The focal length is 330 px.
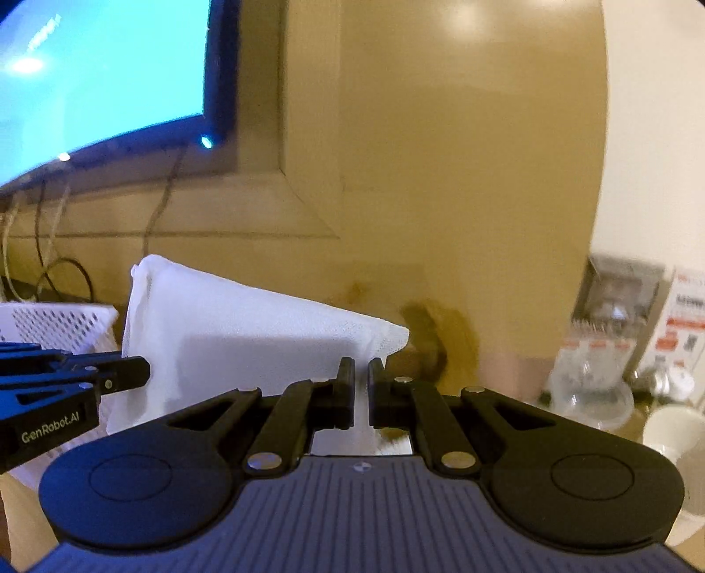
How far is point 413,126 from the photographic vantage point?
25.6 centimetres

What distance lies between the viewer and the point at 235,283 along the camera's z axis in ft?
0.544

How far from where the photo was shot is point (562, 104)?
218 millimetres

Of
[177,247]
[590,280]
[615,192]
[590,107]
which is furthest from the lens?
[177,247]

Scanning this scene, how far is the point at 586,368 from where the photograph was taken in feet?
1.176

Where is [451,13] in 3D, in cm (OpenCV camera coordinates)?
(7.6, -23.7, 20.2)

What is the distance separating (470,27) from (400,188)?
0.166 metres

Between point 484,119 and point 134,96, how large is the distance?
0.343 meters

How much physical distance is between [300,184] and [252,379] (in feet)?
0.658

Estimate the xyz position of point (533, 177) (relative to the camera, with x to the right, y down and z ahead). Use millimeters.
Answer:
(152, -99, 253)

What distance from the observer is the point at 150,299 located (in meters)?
0.183

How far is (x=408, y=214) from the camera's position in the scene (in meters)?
0.290

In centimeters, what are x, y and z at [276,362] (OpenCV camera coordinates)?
(-4.3, 3.6, 15.5)

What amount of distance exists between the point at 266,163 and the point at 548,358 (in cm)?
36.9

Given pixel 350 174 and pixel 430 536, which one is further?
pixel 350 174

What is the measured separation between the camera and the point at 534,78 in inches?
8.43

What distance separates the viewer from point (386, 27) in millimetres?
218

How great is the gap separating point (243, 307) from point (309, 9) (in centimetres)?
27.2

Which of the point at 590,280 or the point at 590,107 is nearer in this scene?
the point at 590,107

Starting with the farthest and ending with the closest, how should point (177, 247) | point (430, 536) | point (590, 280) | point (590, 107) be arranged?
1. point (177, 247)
2. point (590, 280)
3. point (590, 107)
4. point (430, 536)

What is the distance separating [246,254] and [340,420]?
11.27 inches

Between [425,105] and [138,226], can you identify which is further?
[138,226]

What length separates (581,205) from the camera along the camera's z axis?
25.3 centimetres
